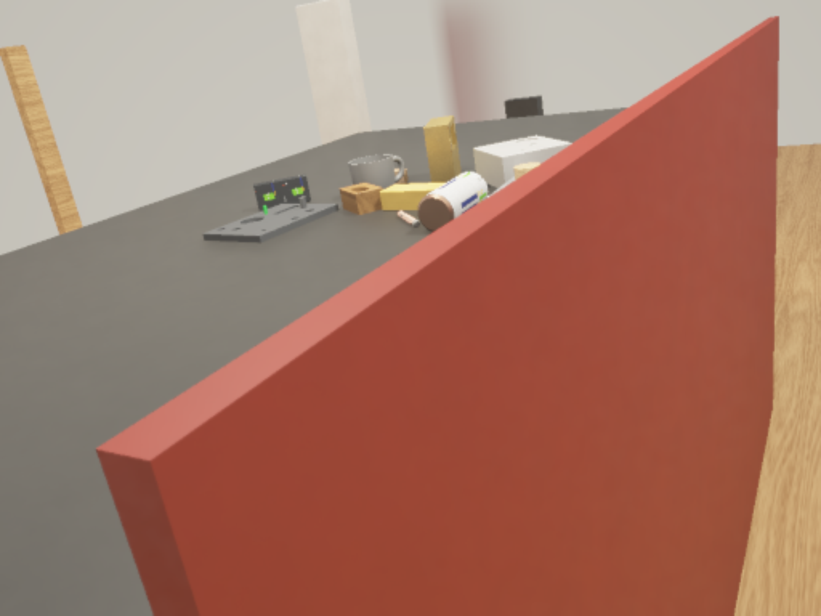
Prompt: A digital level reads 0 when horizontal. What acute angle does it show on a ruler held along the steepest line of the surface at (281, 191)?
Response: 90 deg

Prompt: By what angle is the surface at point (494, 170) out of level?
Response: 90 deg

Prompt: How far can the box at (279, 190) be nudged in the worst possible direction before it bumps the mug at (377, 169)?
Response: 9 centimeters

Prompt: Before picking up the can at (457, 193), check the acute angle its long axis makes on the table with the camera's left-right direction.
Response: 64 deg

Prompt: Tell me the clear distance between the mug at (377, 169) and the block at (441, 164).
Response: 5 centimeters

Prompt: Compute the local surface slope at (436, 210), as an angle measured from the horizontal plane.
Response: 90 deg

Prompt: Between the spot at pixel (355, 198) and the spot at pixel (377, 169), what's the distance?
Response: 11 centimeters

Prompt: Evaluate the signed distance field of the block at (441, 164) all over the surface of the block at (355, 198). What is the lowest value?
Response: 11 centimeters

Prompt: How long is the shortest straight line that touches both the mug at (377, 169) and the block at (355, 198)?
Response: 2 centimeters

